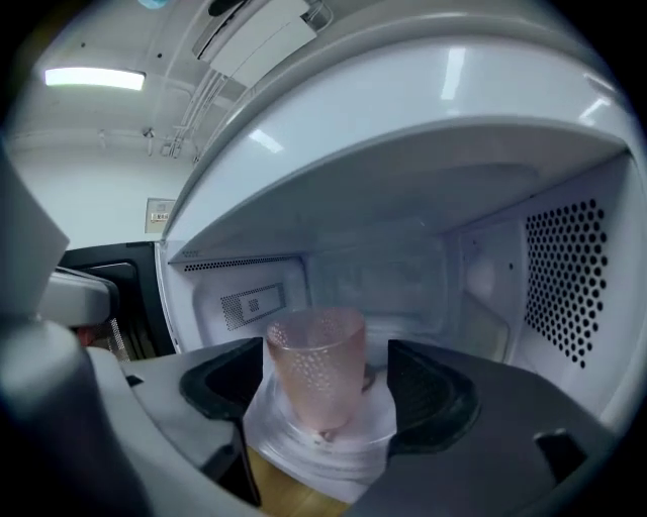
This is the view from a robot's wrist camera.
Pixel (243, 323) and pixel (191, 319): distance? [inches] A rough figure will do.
~4 inches
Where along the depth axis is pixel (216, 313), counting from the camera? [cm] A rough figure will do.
About 19 centimetres from the camera.
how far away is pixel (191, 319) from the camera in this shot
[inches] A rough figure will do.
Close to 6 inches.
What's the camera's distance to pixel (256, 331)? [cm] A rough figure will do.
26 centimetres or so.
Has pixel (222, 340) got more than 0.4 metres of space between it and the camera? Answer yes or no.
No
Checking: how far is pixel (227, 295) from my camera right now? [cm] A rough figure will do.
21 centimetres, roughly.
